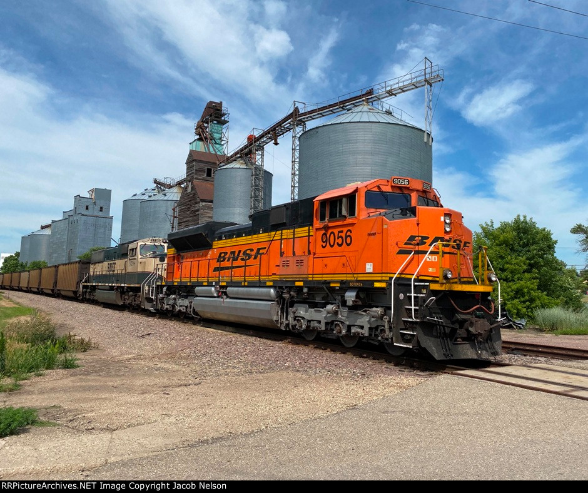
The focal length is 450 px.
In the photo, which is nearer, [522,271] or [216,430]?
[216,430]

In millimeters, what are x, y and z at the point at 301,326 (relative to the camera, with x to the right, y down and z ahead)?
(197, 2014, 11258)

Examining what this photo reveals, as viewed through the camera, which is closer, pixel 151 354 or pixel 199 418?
pixel 199 418

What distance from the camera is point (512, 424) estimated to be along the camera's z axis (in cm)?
484

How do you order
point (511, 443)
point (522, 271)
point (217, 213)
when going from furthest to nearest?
1. point (217, 213)
2. point (522, 271)
3. point (511, 443)

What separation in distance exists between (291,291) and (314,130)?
2415 centimetres

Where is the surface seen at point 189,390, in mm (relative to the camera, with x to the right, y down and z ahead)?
(-1531, 2110, 6551)

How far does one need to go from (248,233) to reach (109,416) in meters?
9.22

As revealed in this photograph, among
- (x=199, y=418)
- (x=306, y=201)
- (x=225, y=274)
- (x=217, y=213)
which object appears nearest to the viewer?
(x=199, y=418)

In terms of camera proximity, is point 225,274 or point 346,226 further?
point 225,274

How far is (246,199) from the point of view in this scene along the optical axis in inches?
1721

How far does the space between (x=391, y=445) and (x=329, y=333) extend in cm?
683

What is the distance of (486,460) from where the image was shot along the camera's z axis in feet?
12.3

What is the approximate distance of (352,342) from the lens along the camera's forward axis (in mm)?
10086

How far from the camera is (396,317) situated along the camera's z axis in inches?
328

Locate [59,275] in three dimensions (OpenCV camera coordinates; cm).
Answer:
(-1903, 236, 3622)

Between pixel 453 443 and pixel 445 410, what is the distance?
124 cm

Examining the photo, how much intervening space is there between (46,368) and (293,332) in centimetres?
687

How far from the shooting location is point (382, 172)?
30984mm

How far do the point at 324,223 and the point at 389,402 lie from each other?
17.6 ft

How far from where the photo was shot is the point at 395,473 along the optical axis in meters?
3.46

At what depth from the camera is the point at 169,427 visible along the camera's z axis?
4.74 meters

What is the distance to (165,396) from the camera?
20.1 ft
